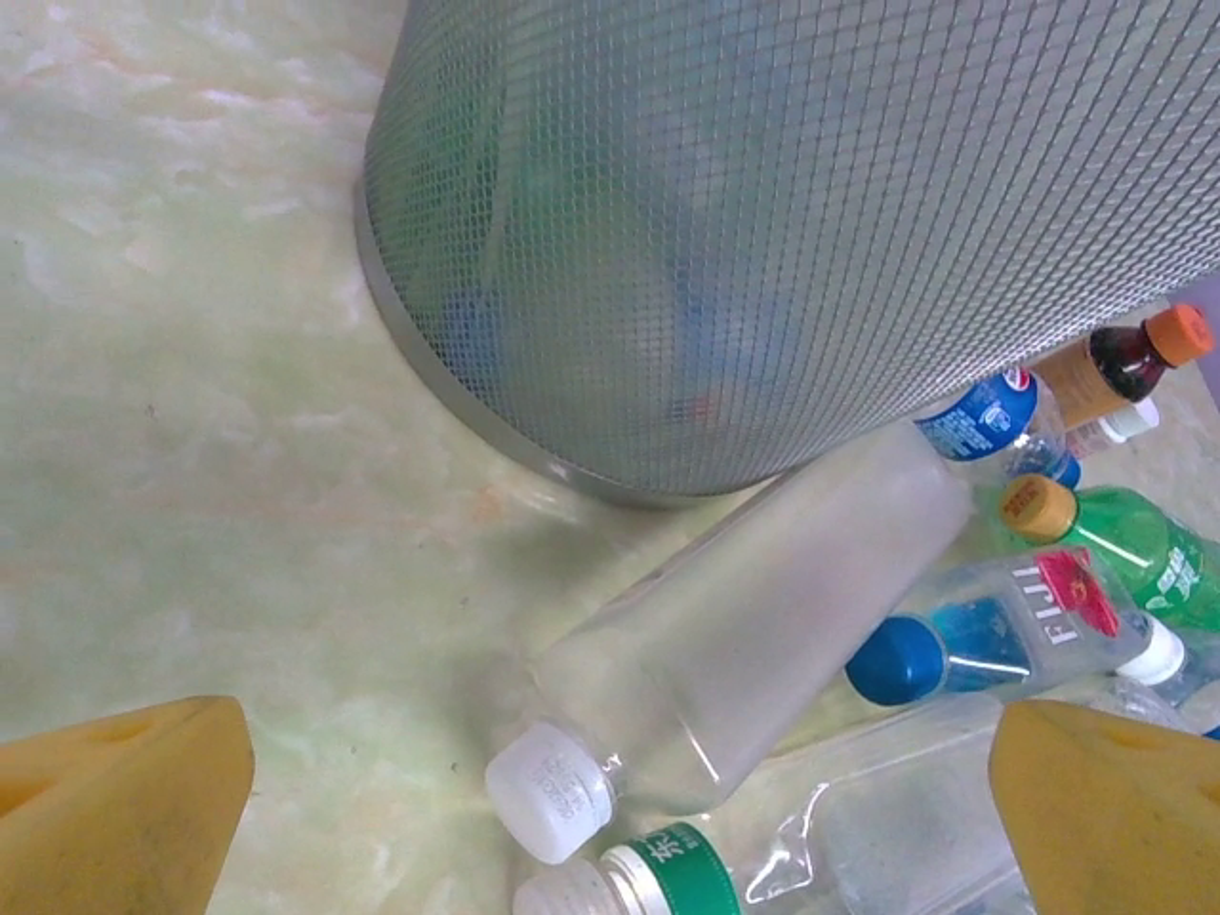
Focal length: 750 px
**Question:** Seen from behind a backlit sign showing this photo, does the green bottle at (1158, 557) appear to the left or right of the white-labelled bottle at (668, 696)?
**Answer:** left

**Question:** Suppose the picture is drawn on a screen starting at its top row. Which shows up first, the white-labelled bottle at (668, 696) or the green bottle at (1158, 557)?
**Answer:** the green bottle

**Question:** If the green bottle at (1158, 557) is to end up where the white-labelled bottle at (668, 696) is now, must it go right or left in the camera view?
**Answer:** left

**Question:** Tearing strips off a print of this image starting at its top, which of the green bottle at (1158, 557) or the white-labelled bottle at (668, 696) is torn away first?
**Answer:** the green bottle

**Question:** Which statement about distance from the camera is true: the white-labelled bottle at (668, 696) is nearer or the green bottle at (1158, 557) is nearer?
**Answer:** the white-labelled bottle is nearer

